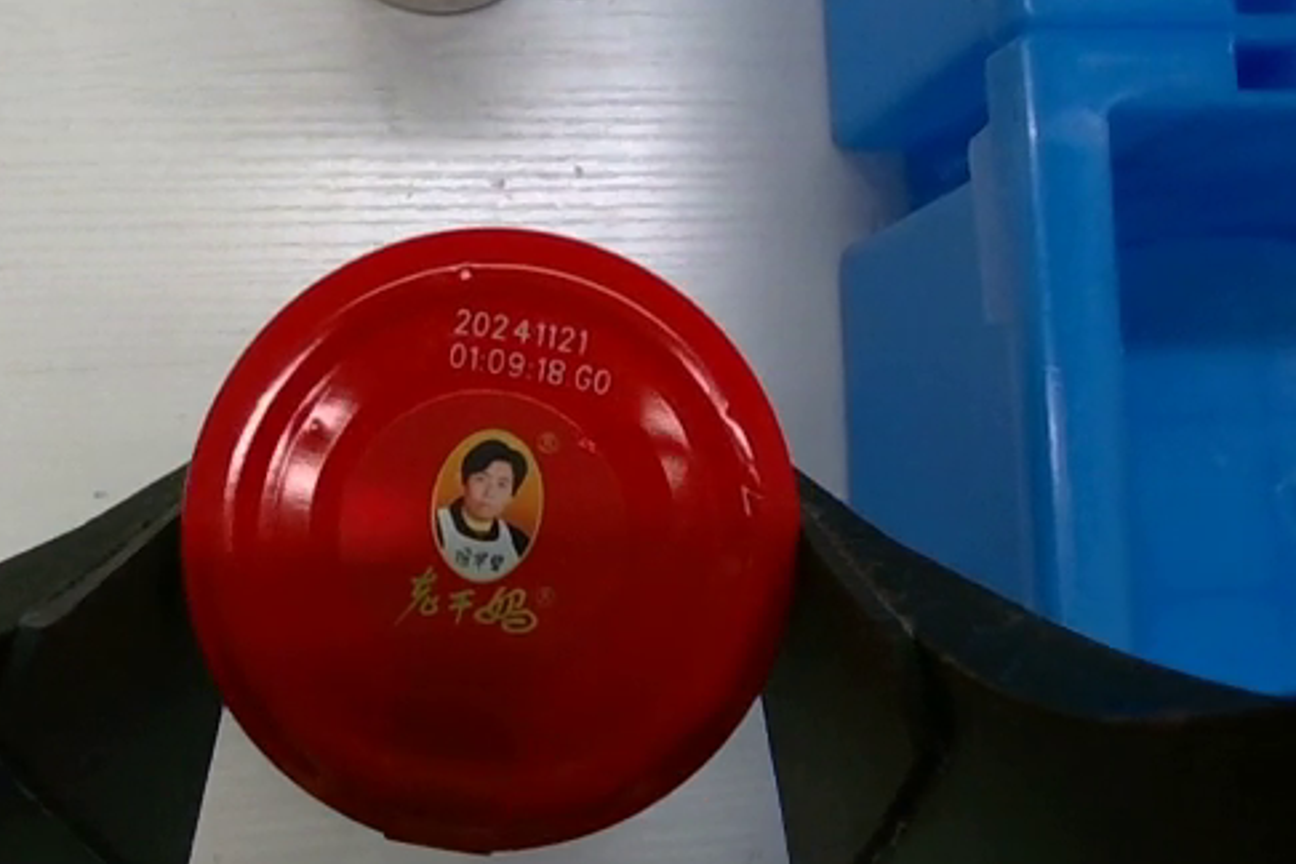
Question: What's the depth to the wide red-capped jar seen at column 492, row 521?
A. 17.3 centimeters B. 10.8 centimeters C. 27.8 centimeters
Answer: B.

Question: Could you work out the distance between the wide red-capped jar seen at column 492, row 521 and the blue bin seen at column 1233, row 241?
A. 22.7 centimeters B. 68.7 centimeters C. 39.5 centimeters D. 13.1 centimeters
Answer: A.

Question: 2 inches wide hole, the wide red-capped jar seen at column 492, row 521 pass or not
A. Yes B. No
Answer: B.

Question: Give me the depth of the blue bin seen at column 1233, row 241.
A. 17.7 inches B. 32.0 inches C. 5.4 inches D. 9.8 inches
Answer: D.

